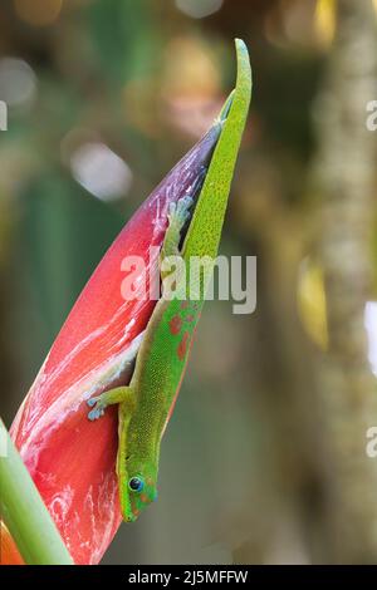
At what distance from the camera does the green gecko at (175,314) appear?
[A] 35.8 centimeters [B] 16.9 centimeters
A
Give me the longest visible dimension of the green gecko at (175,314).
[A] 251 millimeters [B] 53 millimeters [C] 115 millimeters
C
